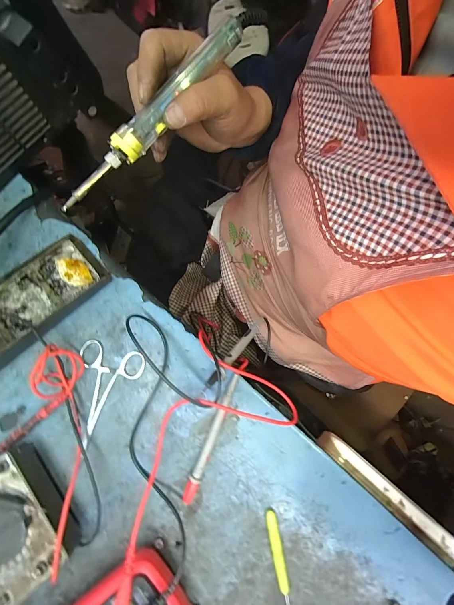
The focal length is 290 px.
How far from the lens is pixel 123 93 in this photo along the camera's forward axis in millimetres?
1150

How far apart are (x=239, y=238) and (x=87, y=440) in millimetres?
281

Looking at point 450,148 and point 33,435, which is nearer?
point 450,148

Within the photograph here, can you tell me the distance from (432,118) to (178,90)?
19.2 cm

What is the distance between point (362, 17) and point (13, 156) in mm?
374

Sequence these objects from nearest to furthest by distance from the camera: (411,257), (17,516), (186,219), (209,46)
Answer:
(411,257), (209,46), (17,516), (186,219)

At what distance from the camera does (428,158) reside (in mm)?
142

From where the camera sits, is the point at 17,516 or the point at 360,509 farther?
the point at 360,509

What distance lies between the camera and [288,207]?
256 millimetres

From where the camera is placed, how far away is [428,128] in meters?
0.143

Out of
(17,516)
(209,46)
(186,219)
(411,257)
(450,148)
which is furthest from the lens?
(186,219)

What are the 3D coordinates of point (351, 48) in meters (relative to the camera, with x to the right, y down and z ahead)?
(0.083, -0.172, 0.175)

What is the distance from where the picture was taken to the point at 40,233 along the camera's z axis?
343 mm

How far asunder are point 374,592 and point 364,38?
0.475 m

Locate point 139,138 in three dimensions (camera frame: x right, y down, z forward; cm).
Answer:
(-7.5, -14.3, 23.7)

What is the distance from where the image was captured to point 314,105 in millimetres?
237

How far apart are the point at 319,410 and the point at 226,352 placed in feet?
1.037

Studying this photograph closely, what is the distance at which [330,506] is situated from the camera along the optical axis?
0.320 m

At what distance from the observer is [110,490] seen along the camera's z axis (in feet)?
1.049

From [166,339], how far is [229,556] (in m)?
0.221

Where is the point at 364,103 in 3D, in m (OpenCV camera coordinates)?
(0.089, -0.131, 0.173)

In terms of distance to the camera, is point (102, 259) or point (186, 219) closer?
point (102, 259)

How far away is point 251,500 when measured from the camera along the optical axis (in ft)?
1.046
